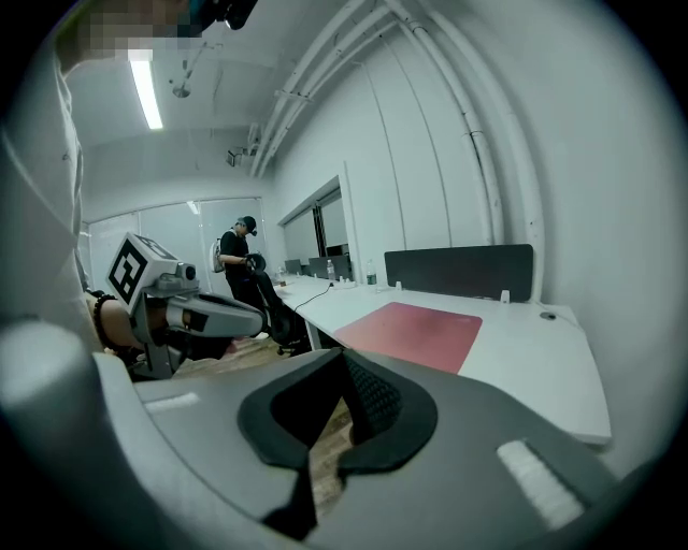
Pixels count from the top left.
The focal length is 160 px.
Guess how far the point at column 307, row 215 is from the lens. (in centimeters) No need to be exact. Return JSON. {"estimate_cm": 227}
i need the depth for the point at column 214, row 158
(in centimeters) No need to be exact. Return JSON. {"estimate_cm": 217}
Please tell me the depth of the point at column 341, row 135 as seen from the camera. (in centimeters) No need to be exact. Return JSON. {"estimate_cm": 125}
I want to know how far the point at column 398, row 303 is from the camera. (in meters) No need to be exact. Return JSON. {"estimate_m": 0.81}
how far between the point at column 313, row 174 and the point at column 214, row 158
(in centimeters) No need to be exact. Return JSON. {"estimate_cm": 232}
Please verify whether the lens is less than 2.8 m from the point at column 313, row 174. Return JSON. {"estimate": true}
